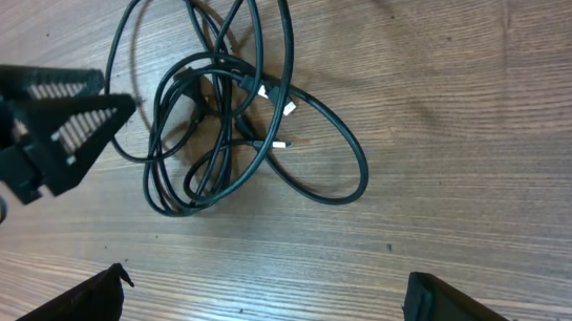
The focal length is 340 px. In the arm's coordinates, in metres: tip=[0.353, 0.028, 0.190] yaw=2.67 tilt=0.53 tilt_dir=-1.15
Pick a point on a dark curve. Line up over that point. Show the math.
Dark curve: pixel (231, 70)
Going straight down, the gripper lands at: (371, 183)
Offset right in the image: about -0.122 m
Offset up in the image: about 0.094 m
Image right, in the arm's axes = (cos(yaw), sin(yaw)) = (cos(2.67), sin(2.67)) = (-0.891, 0.454)
Image up, in the arm's axes = (-sin(yaw), cos(yaw)) = (-0.454, -0.891)
Move = offset right * image right + offset up * image up = -0.122 * (-0.891, 0.454) + 0.094 * (-0.454, -0.891) = (0.066, -0.139) m
Goal = tip + move = (0.353, 0.028) + (0.066, -0.139) = (0.419, -0.111) m
Length of the move = sqrt(0.066^2 + (-0.139)^2) = 0.154 m
Lined up to begin with (within 0.02 m)? 0.154 >= 0.02, so no
